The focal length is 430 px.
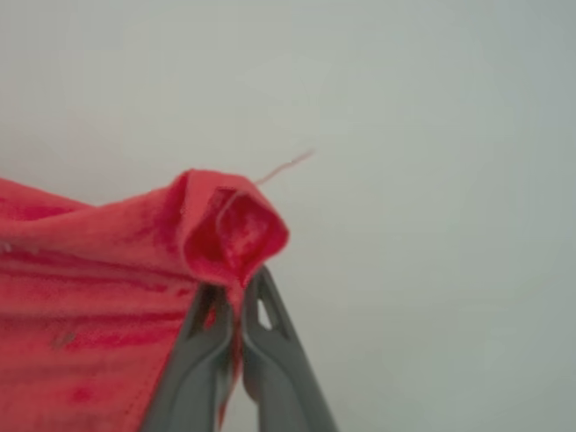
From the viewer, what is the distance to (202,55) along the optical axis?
23.8 centimetres

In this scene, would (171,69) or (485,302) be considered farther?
(485,302)

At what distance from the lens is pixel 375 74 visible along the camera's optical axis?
0.249m

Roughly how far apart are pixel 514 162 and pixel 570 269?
9.3cm

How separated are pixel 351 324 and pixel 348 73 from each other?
0.570 ft

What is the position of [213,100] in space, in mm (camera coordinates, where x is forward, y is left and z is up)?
(248, 43, 66)

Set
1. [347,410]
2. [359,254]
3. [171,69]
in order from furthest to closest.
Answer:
1. [347,410]
2. [359,254]
3. [171,69]

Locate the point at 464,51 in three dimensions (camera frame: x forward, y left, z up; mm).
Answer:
(247, -93, 88)

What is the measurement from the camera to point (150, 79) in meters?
0.241

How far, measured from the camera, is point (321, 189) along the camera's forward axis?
0.900 ft

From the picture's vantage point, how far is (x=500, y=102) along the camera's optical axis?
10.21 inches

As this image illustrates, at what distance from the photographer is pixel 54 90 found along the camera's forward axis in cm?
23.9

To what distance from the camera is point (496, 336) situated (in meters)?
0.329

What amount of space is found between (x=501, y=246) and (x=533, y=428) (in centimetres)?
18.9

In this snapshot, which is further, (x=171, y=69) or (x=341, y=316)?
(x=341, y=316)

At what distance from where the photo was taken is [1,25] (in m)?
0.223

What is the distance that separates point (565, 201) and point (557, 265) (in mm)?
47

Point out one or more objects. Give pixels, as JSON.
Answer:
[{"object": "loose thread", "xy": [283, 168]}]
